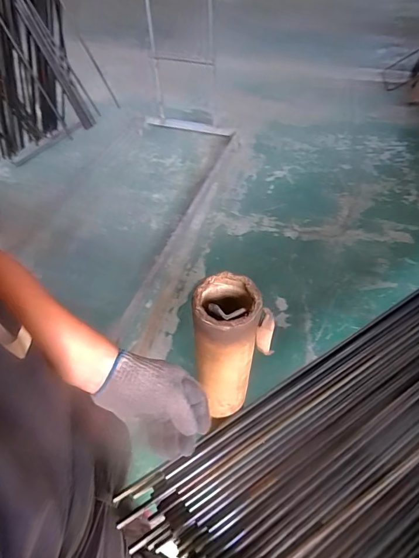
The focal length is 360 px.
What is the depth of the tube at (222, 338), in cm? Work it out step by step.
Endpoints: (226, 272), (226, 417)
True span ~ 21.8 cm
Span in pixels = 417 - 272 = 145 px
Distance from the camera = focal length * true span / span in pixels = 360 * 21.8 / 145 = 54.1 cm
